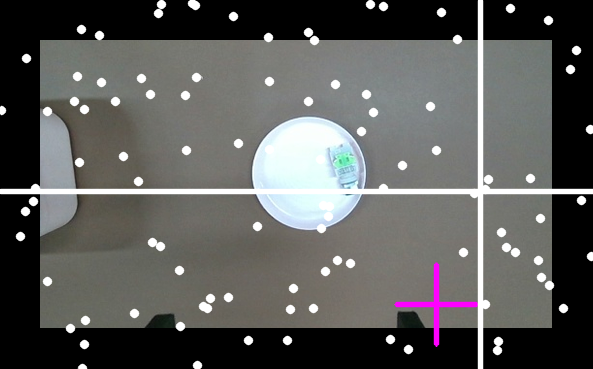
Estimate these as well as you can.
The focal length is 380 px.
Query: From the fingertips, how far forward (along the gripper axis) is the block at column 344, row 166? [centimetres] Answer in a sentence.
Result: The gripper's remaining advance to be level with the block at column 344, row 166 is 43.9cm.
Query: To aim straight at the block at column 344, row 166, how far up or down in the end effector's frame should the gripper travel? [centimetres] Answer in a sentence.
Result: The up/down move of the end effector in its own frame that lines it up with the block at column 344, row 166 is 3.5cm up.
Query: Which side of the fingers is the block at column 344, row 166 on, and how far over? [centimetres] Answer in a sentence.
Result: Taken left-right from the claw, the block at column 344, row 166 is located 6.6cm to the right.
